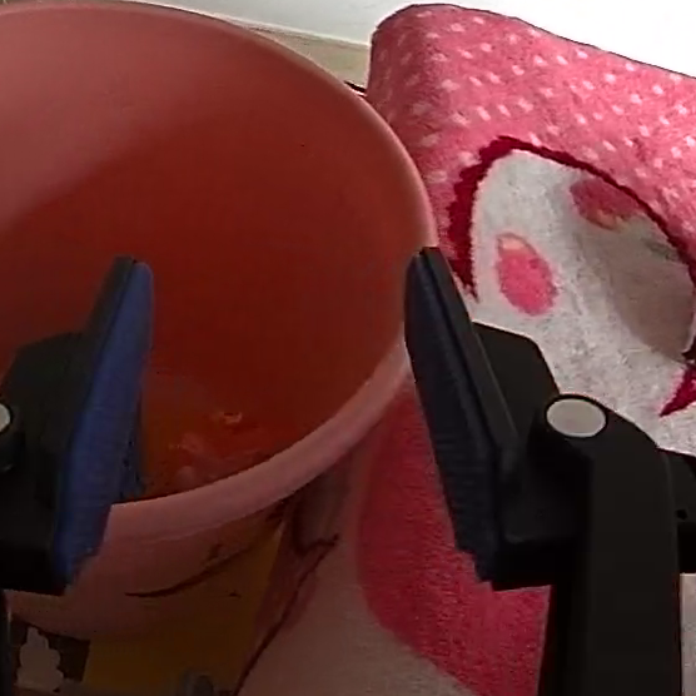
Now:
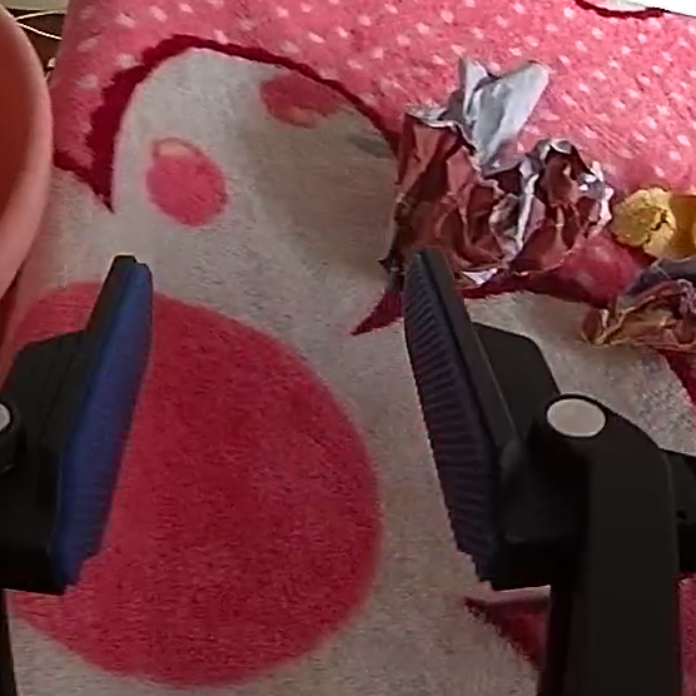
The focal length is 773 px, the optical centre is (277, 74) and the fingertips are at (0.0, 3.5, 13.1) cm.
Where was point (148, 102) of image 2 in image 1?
[489, 198]
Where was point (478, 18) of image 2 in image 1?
out of view
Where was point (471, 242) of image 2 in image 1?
out of view
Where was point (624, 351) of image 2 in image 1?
out of view
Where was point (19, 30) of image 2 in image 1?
[381, 122]
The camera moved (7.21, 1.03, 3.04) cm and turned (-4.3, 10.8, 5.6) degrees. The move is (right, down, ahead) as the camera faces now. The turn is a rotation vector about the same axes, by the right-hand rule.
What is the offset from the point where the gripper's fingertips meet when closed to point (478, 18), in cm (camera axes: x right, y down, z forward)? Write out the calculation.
In image 1: out of view, so can't triangulate
Depth by eye ~ 35.9 cm
Right of the camera ~ 9.6 cm
Down from the camera ~ -2.7 cm
From the fingertips = (right, down, depth) - fingertips = (9.6, -2.7, 35.9) - (0.0, 3.5, 13.1) = (9.6, -6.2, 22.8) cm
Between the fingers? no
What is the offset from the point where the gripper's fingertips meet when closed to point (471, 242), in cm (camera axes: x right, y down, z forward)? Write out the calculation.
In image 1: out of view, so can't triangulate
Depth by eye ~ 22.0 cm
Right of the camera ~ 5.7 cm
Down from the camera ~ 5.0 cm
From the fingertips = (right, down, depth) - fingertips = (5.7, 5.0, 22.0) - (0.0, 3.5, 13.1) = (5.7, 1.5, 8.9) cm
Between the fingers? no
